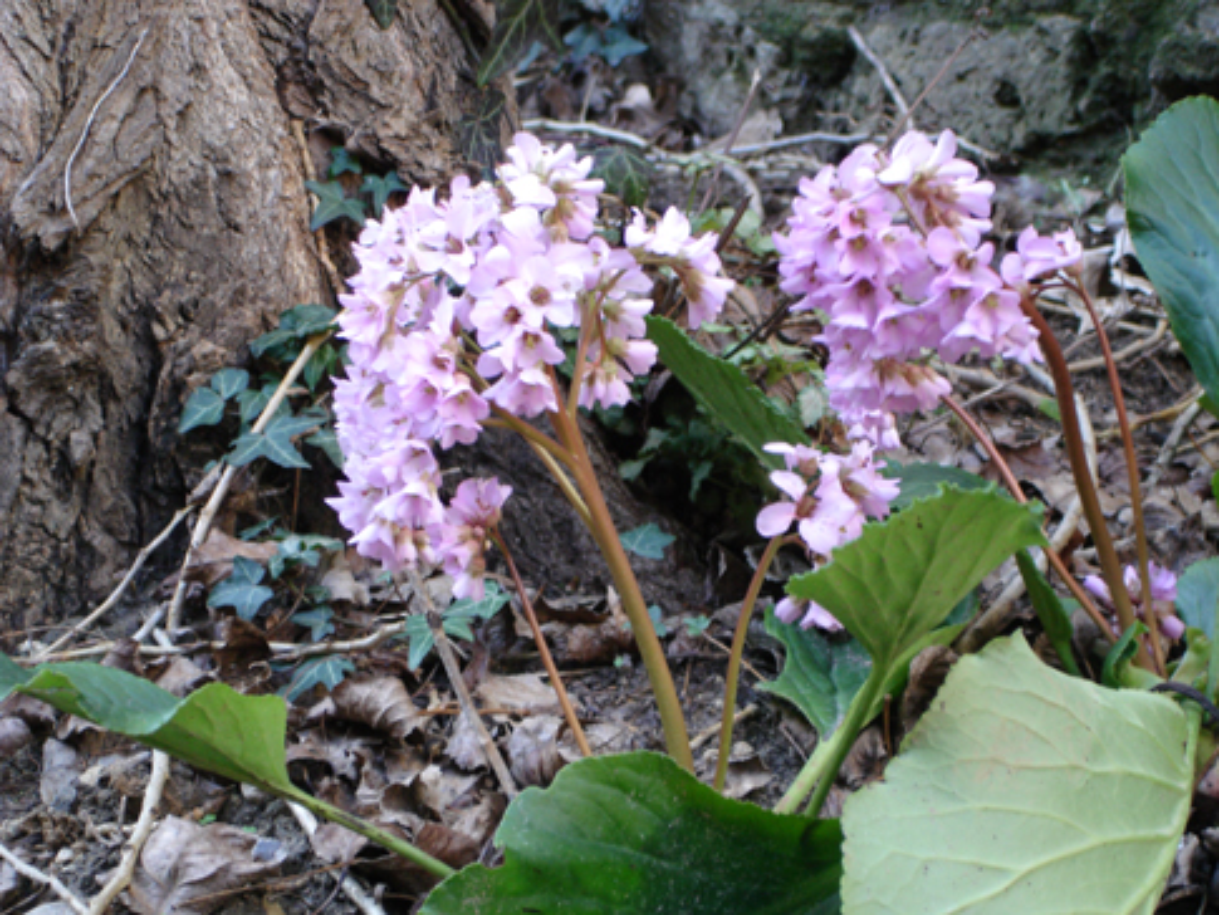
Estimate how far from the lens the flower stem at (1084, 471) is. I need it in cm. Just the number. 41.2
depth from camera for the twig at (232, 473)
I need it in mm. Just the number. 614
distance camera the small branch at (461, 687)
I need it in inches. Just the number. 18.7
